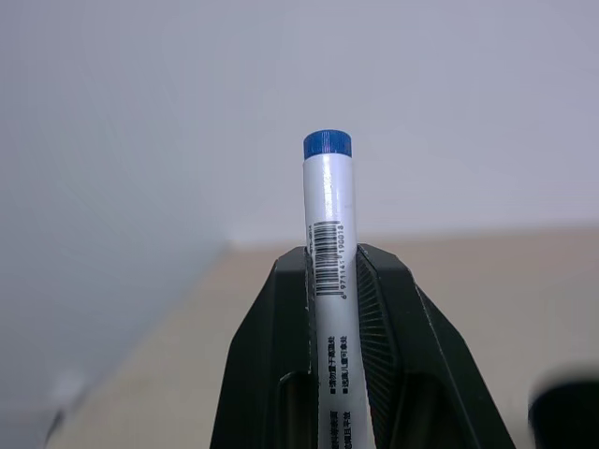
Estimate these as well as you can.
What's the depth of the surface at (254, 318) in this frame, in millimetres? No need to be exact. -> 69
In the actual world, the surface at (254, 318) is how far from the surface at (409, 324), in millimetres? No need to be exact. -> 28
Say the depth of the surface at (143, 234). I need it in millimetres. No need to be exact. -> 797
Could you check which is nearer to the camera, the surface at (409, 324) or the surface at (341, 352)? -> surface at (409, 324)
